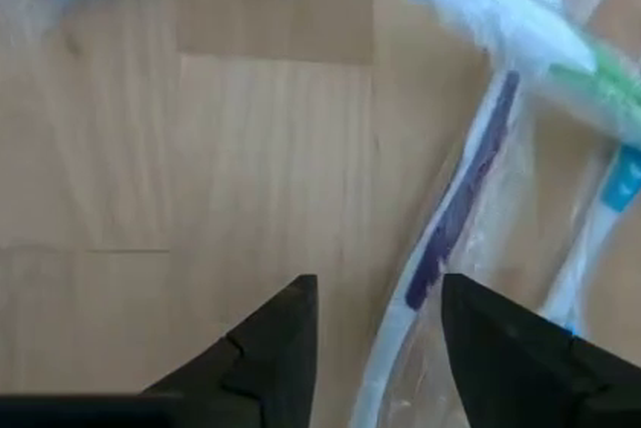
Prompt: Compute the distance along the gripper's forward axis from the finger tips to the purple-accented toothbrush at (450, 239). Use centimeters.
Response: 1.9 cm

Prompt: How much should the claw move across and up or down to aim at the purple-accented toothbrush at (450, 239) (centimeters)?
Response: right by 2.0 cm and up by 0.4 cm

